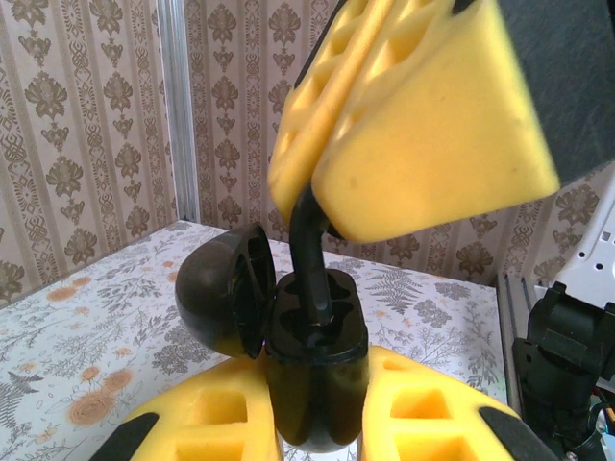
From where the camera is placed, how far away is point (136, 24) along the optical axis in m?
0.730

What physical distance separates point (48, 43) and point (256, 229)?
2.303ft

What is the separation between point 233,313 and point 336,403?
29 mm

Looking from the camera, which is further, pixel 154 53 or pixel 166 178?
pixel 166 178

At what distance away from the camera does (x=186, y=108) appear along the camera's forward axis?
850mm

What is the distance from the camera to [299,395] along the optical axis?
7.9cm

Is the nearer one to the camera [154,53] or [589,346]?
[589,346]

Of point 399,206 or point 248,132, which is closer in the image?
point 399,206

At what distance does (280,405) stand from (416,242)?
28.41 inches

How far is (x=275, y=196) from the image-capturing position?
77 mm

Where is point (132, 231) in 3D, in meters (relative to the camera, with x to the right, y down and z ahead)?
(-0.393, 0.002, 0.819)

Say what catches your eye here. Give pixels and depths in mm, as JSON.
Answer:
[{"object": "open glossy black plastic case", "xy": [322, 385], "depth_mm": 77}, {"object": "thin black earbud", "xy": [309, 254], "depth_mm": 75}]

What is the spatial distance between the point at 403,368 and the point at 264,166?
2.582 feet

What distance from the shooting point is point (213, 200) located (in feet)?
3.062

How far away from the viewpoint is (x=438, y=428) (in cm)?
6.5

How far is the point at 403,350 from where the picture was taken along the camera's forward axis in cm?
51.6

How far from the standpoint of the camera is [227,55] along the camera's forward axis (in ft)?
2.559

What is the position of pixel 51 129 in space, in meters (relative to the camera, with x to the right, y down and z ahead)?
(-0.433, -0.170, 0.618)
